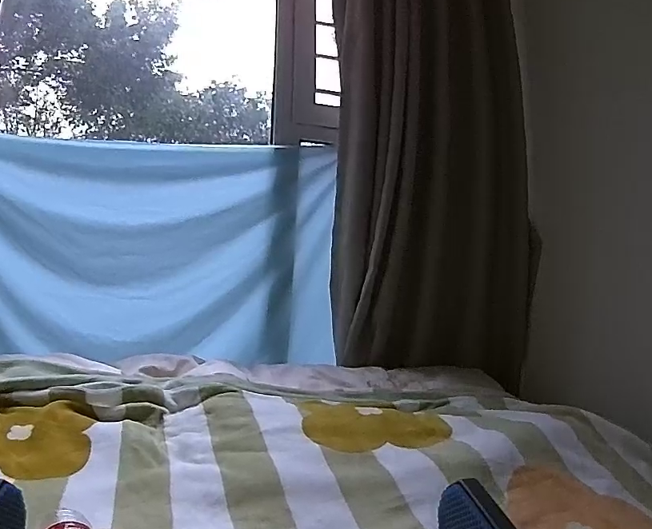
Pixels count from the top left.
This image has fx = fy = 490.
Input: Depth to the spot at (314, 320), please. [m] Leave out the unit.
Output: 1.38
Input: What's the camera's distance to the spot at (144, 24) in m? Leave out the unit.
Output: 1.23
Input: I want to know how far the spot at (417, 49) is from the camera. [m] Leave out the unit.
Output: 1.22
Input: how far away is the spot at (441, 22) from the camera in this shot
[m] Leave out the unit.
Output: 1.24
Input: What depth does the camera see the spot at (234, 296) at in m? Leave out the unit.
Output: 1.31
